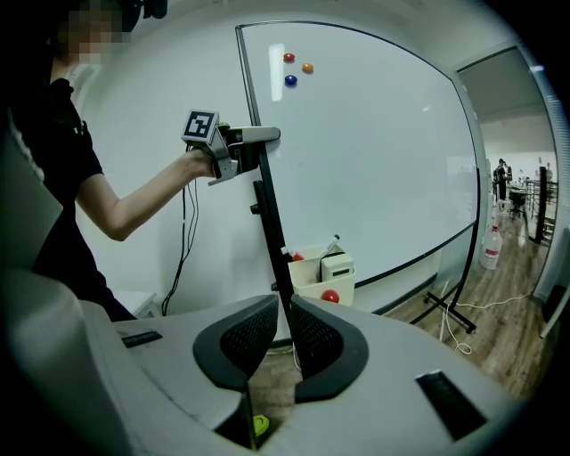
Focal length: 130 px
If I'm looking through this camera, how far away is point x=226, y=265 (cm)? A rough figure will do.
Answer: I'd say 68 cm.
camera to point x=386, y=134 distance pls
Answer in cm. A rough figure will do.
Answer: The depth is 28 cm.
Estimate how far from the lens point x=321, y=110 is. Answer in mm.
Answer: Maybe 255 mm.
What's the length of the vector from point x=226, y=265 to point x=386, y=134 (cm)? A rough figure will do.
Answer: That's roughly 86 cm.
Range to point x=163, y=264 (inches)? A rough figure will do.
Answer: Looks like 24 in.
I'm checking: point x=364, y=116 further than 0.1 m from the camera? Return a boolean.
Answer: True
